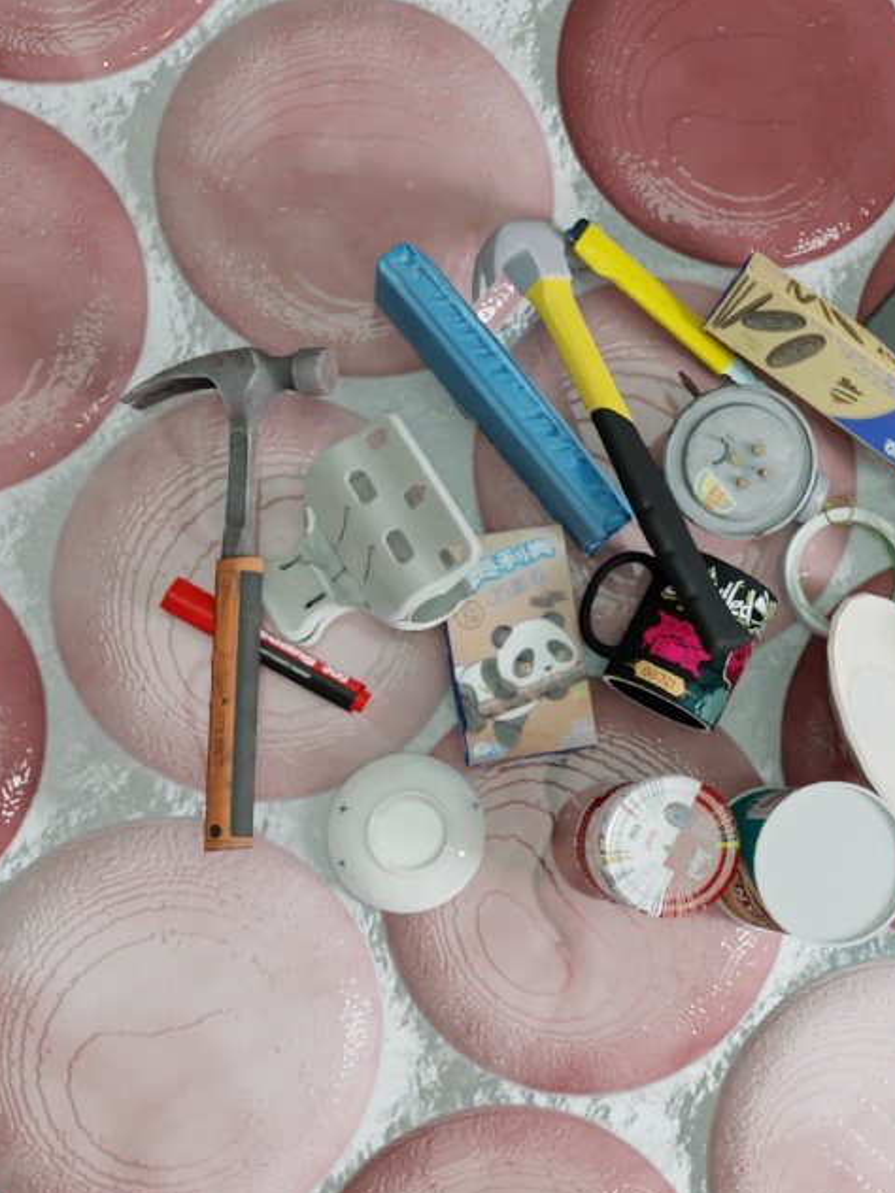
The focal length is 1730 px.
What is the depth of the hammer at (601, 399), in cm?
111.1
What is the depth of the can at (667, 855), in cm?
111.1
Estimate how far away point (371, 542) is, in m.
1.07
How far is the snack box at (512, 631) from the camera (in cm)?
114.8
